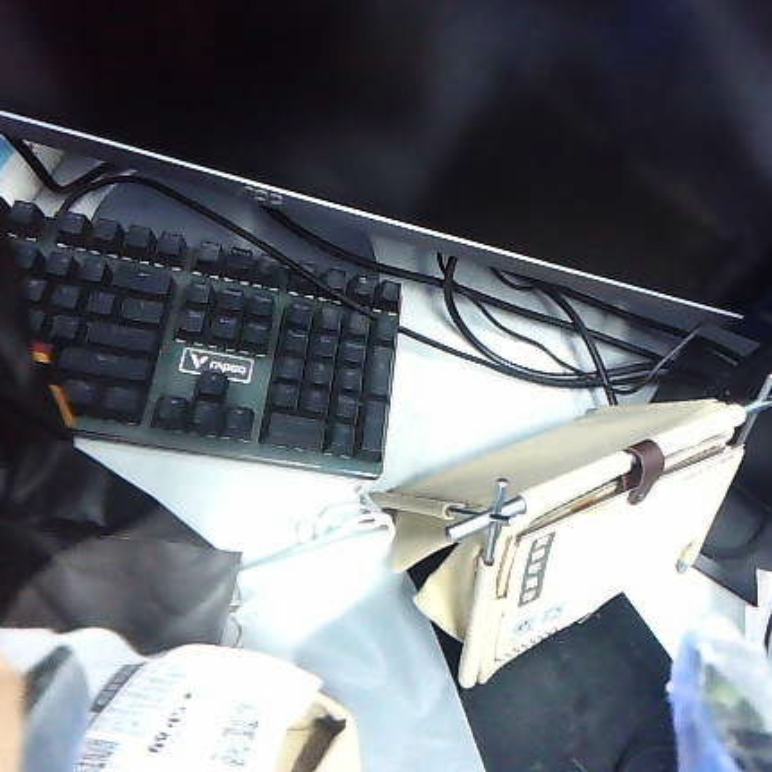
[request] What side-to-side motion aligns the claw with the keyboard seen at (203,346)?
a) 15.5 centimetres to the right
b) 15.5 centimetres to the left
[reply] b
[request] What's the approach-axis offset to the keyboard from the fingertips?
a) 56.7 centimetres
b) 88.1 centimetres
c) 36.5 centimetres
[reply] c
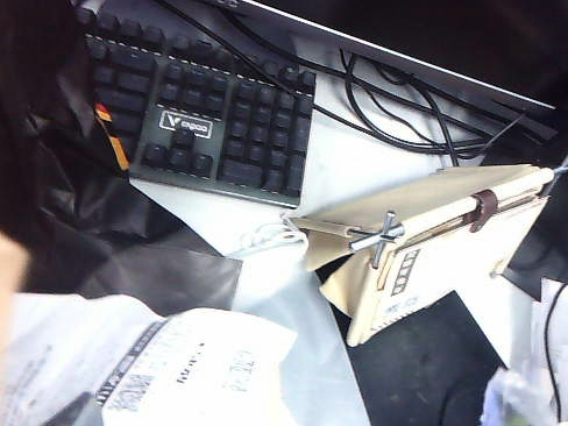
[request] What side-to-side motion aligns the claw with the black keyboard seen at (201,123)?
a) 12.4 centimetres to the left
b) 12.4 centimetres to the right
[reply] a
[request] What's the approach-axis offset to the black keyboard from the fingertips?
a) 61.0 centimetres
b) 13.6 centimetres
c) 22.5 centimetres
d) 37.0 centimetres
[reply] d
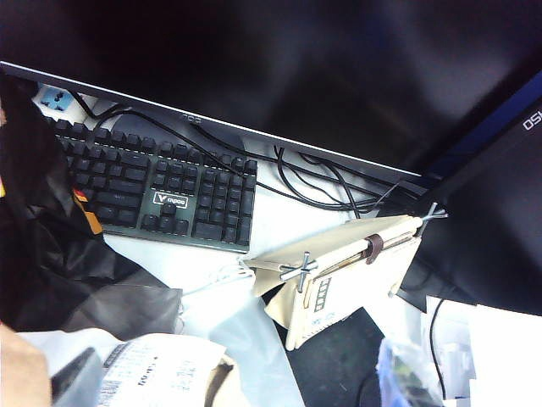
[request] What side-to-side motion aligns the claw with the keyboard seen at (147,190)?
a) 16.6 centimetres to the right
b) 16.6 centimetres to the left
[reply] b
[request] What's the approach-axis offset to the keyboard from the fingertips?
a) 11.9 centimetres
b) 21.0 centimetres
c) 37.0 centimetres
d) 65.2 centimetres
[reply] c
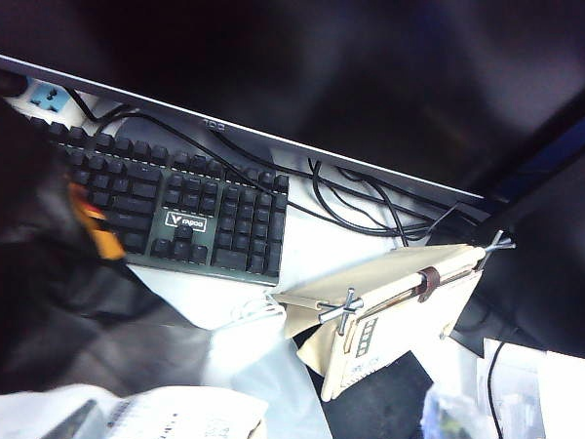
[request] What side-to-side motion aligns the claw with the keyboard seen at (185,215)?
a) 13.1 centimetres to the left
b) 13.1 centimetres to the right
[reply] a
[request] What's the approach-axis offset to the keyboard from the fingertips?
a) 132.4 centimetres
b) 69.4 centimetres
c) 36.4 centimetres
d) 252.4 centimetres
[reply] c
